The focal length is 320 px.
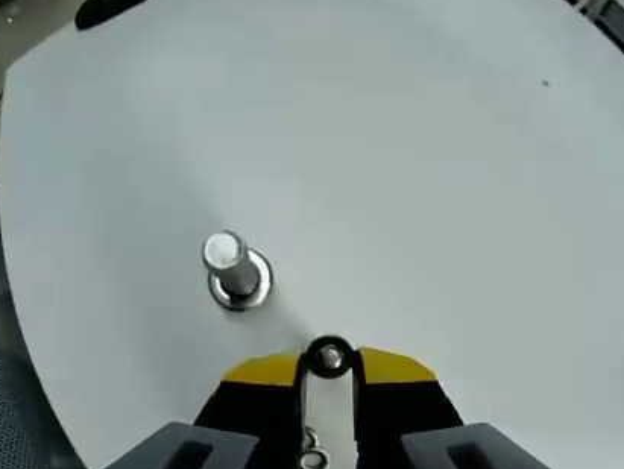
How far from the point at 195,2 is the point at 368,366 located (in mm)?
417

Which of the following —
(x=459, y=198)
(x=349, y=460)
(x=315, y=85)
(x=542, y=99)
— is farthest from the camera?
(x=542, y=99)

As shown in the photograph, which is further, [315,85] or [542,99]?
[542,99]

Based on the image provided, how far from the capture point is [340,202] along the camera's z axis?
212mm

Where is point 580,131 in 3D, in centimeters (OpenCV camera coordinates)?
(32.4, -11.6, 27.1)

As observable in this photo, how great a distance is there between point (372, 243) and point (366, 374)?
122mm

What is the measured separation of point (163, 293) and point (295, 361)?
118mm

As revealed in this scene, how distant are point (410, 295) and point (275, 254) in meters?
0.088

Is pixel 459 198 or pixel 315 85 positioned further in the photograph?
pixel 315 85

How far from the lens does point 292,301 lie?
187 millimetres

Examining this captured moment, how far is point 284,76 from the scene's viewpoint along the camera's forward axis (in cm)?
25.2

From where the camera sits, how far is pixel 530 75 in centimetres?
29.6

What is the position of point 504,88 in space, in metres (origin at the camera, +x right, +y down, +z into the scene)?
(0.209, -0.154, 0.276)

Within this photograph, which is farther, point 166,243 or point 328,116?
point 328,116

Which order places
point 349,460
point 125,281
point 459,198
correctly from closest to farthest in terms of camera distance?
point 349,460
point 125,281
point 459,198

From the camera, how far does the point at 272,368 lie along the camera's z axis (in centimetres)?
9.5

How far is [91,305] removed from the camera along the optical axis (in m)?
0.174

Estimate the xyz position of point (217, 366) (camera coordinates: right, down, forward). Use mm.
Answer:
(-54, 77, 170)

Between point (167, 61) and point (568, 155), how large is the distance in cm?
42.1

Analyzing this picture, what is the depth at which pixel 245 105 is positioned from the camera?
23.8 centimetres

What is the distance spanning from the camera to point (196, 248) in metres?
0.194

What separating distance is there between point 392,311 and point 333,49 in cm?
24.1

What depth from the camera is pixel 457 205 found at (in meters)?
0.218
